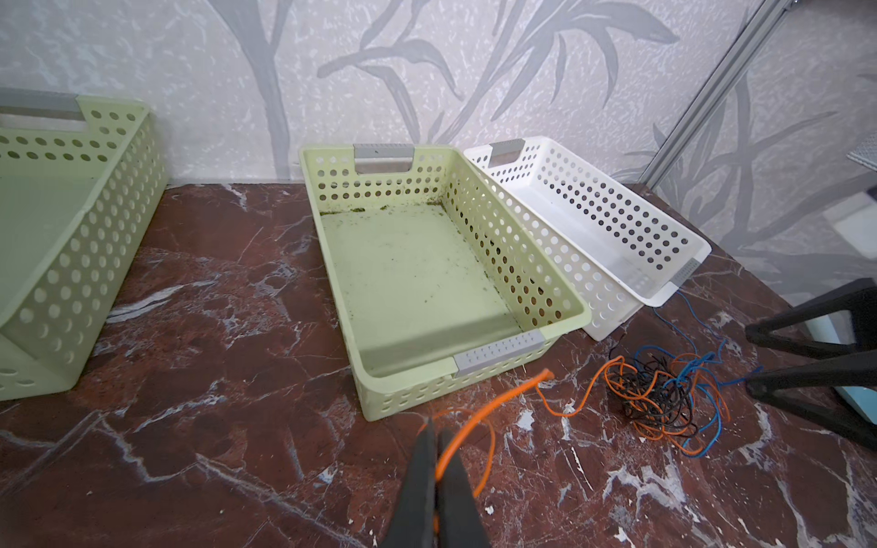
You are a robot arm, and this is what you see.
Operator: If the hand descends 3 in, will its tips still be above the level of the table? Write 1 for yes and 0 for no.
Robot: 1
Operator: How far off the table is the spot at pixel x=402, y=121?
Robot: Its height is 2.9 in.
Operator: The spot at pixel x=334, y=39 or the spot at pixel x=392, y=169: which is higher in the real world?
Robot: The spot at pixel x=334, y=39 is higher.
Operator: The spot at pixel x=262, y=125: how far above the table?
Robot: Its height is 2.2 in.
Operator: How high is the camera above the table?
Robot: It's 10.6 in up.
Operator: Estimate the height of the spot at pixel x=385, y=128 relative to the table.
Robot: It's 2.4 in up.
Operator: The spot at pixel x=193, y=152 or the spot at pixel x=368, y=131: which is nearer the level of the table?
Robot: It's the spot at pixel x=193, y=152.
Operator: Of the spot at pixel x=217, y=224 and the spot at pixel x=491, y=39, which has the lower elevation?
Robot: It's the spot at pixel x=217, y=224.
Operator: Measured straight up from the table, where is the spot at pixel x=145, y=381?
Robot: It's 0.0 in up.
